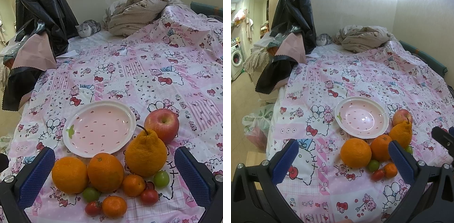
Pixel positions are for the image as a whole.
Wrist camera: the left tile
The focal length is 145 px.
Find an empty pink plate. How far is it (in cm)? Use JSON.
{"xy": [97, 130], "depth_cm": 39.7}
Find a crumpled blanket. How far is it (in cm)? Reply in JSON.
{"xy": [139, 12], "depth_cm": 78.1}
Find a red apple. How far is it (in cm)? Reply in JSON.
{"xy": [161, 124], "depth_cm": 29.8}
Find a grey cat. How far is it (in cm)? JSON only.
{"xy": [88, 28], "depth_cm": 122.2}
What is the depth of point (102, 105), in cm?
44.6
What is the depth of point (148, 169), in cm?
24.3
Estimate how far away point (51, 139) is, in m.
0.392
